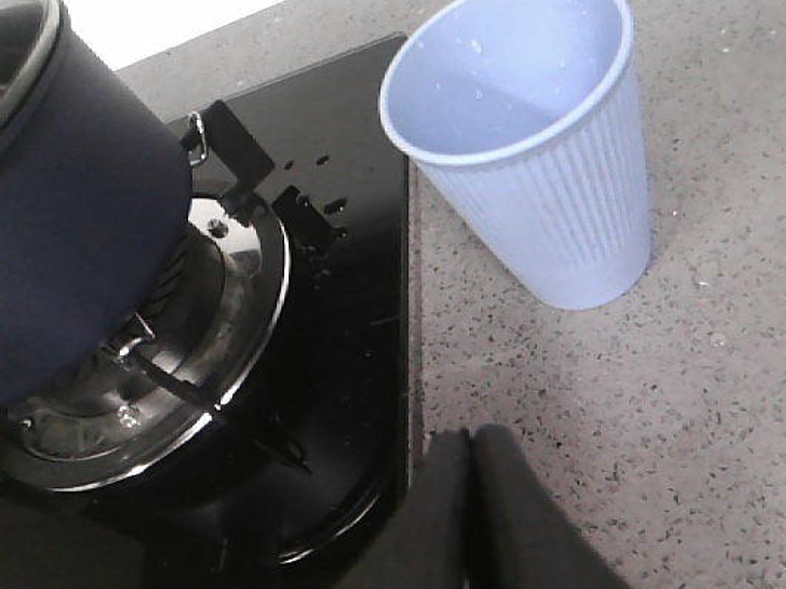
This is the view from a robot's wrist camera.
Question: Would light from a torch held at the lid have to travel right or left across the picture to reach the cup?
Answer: right

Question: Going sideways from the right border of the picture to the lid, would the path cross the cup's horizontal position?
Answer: yes

